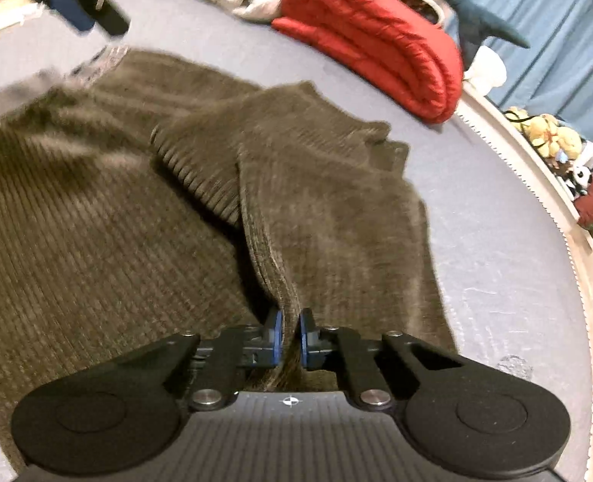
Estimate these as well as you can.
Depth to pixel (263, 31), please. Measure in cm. Close to 56.2 cm.
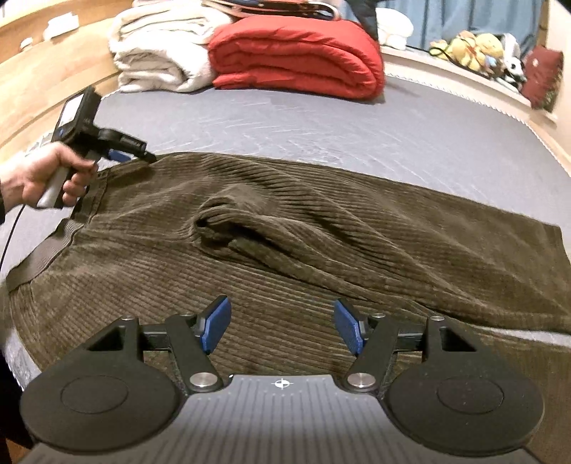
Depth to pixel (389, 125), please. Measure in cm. Close to 59.6 cm.
